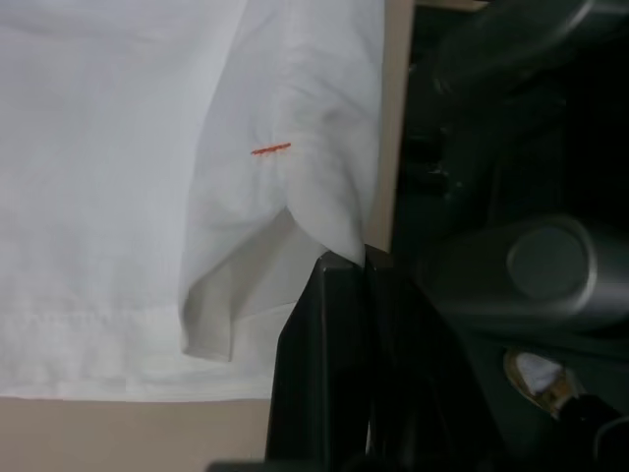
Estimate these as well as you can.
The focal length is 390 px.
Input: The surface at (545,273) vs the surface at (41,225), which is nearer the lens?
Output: The surface at (41,225), I think.
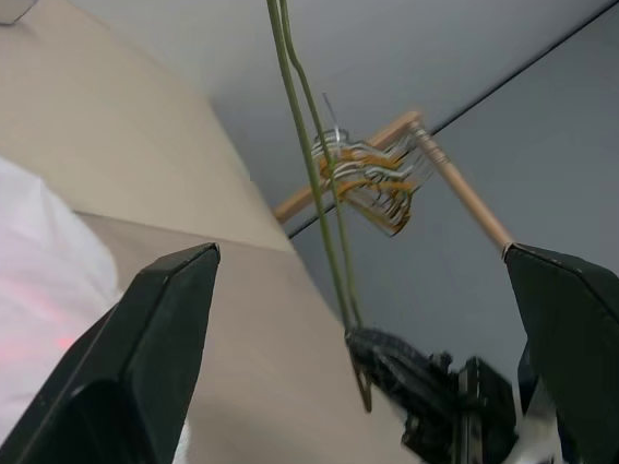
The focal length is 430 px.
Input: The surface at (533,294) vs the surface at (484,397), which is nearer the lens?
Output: The surface at (533,294), I think.
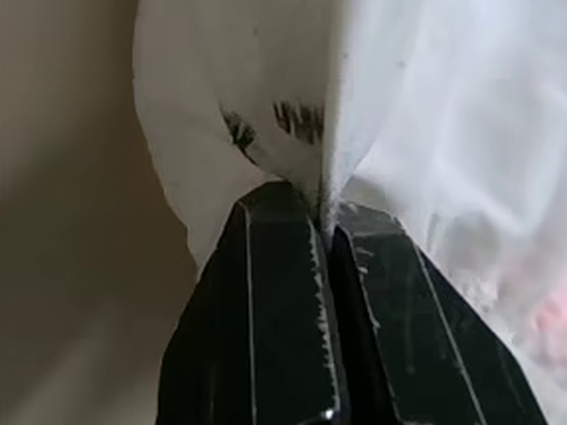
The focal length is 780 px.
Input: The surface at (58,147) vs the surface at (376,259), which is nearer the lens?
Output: The surface at (376,259), I think.
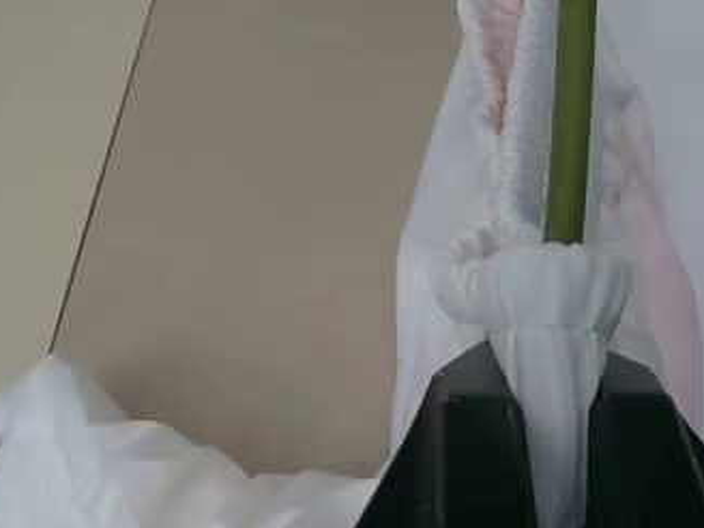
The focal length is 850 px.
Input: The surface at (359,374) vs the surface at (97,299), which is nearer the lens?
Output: The surface at (359,374), I think.
